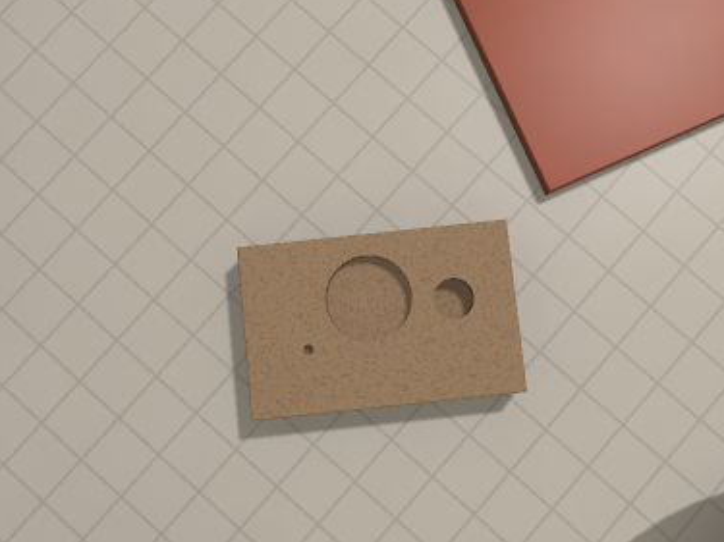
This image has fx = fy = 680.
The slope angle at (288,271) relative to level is 0 degrees.
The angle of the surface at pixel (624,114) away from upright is 90 degrees.
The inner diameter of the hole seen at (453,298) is 1.6 centimetres.
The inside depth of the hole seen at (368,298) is 0.6 centimetres.
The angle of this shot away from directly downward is 6 degrees.
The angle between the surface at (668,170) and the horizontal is 0 degrees.
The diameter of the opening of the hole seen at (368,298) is 3.4 centimetres.
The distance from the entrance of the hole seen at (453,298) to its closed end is 0.9 centimetres.
